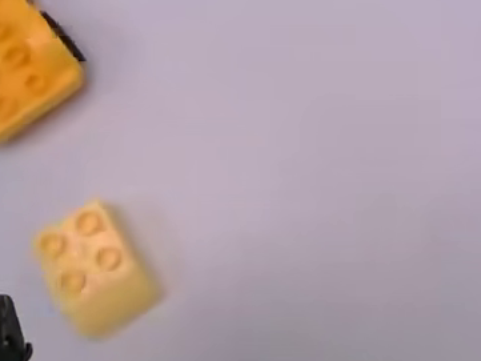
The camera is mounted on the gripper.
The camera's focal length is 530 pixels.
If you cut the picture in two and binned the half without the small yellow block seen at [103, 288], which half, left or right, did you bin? right
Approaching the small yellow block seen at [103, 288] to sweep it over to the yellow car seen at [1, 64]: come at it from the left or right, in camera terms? right
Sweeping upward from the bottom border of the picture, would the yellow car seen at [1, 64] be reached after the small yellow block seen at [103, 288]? yes
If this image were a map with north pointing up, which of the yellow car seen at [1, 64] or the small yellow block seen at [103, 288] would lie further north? the yellow car
